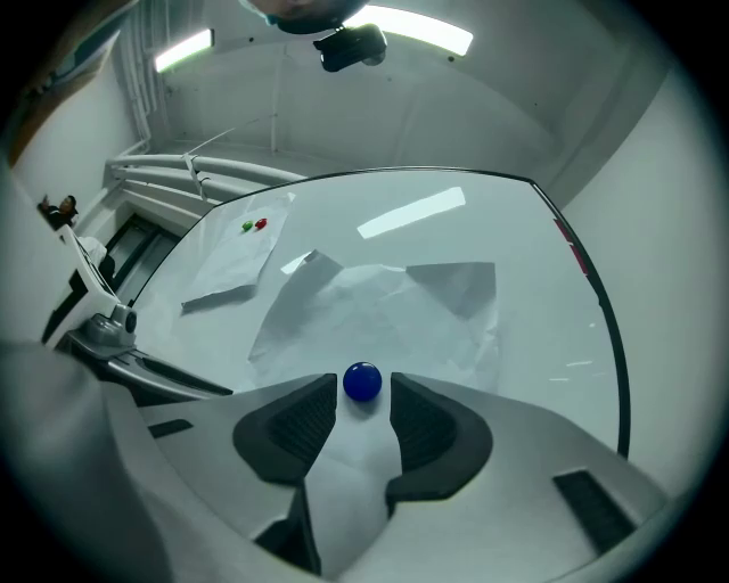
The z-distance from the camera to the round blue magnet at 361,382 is 11 cm.
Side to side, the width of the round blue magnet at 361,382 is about 3 cm.
